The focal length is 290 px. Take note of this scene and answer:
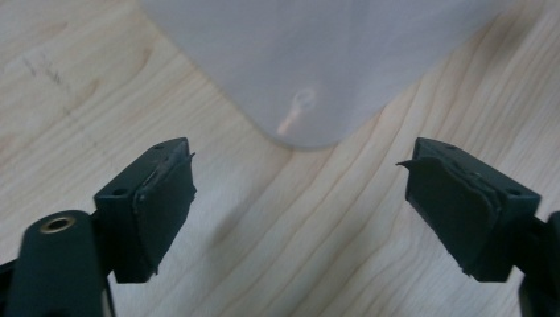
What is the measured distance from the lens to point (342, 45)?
0.17m

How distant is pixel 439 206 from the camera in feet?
0.28

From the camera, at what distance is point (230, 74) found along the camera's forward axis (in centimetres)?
15.5

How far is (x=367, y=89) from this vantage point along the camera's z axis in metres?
0.15

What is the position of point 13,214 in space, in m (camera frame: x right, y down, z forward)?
(-0.112, 0.023, 0.120)

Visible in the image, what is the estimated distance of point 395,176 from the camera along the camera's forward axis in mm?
128

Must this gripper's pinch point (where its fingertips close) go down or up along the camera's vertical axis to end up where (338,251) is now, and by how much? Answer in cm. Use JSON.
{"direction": "down", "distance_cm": 3.5}

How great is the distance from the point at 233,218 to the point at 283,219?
0.02 meters

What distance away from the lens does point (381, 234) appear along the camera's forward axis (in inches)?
4.56

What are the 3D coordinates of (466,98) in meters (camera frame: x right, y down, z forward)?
(0.097, -0.031, 0.148)

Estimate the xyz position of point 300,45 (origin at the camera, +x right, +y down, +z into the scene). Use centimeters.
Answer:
(1.2, -6.5, 16.6)

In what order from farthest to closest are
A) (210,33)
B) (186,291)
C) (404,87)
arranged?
(210,33) → (404,87) → (186,291)

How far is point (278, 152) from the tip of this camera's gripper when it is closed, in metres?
0.03

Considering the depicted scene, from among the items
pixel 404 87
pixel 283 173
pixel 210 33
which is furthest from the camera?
pixel 210 33

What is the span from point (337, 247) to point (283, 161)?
4.4 cm

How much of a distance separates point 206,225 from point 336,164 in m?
0.06

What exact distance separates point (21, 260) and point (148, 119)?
0.10 meters

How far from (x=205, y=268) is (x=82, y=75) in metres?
0.13

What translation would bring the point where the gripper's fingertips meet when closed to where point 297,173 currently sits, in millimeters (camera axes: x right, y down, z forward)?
(-2, 5, 17)

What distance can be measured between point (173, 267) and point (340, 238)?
0.217 ft

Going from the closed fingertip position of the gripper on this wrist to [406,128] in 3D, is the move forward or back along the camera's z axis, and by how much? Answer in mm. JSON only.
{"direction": "forward", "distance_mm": 27}

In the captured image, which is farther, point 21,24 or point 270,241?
point 21,24

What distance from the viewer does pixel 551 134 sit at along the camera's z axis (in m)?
0.14

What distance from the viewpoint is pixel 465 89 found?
0.15 m

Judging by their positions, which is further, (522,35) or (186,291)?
(522,35)

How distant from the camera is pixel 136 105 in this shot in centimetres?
14.6
